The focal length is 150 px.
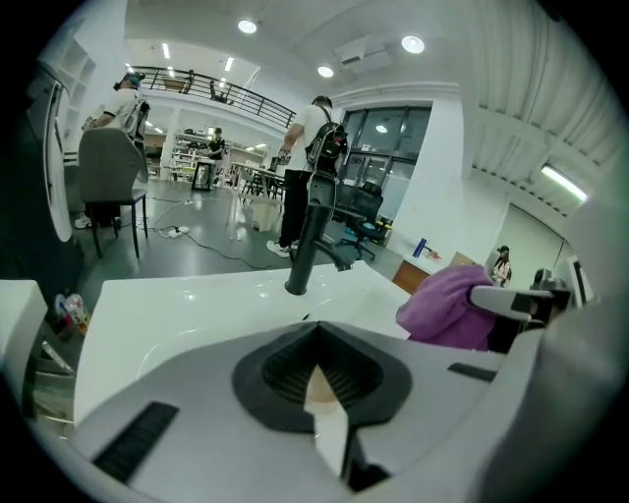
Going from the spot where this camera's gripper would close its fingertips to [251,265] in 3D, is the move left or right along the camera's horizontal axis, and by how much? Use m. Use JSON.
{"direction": "left", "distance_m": 0.487}

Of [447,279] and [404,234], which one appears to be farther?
[404,234]

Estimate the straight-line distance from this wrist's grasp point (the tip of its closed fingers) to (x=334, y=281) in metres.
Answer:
0.260

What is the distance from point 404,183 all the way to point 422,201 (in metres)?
0.783

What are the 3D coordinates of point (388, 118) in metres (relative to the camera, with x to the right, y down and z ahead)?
(2.029, -3.530, 3.022)

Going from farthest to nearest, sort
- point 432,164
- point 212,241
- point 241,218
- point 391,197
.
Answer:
1. point 391,197
2. point 432,164
3. point 241,218
4. point 212,241

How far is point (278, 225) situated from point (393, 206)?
2777 millimetres

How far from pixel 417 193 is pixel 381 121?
2.481 meters

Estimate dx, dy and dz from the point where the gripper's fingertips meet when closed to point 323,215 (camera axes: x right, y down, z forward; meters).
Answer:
(0.007, -0.103, 0.121)

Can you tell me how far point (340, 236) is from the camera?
2.348 metres

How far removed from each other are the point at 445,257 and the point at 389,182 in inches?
86.46

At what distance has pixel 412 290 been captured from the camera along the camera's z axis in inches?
34.97

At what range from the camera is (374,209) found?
2037 mm

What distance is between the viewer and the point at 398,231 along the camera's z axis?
2917 millimetres

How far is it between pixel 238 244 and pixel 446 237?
3334 millimetres

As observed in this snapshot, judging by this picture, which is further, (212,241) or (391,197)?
(391,197)

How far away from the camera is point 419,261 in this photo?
0.949 m

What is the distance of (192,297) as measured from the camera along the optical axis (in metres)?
0.180

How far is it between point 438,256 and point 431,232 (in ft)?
1.621

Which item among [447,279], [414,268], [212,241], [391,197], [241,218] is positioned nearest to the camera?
[447,279]

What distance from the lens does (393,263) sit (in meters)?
2.237

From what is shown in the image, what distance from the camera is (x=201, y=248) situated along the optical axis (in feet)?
3.343

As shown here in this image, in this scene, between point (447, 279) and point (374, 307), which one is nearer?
point (447, 279)

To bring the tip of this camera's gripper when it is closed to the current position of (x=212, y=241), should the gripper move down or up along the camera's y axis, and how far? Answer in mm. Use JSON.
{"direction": "up", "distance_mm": 105}

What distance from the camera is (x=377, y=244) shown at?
3122 mm

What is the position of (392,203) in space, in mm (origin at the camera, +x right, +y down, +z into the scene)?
(1889, -1047, 3263)

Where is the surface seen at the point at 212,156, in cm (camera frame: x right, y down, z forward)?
(-230.1, -204.9, 264.5)
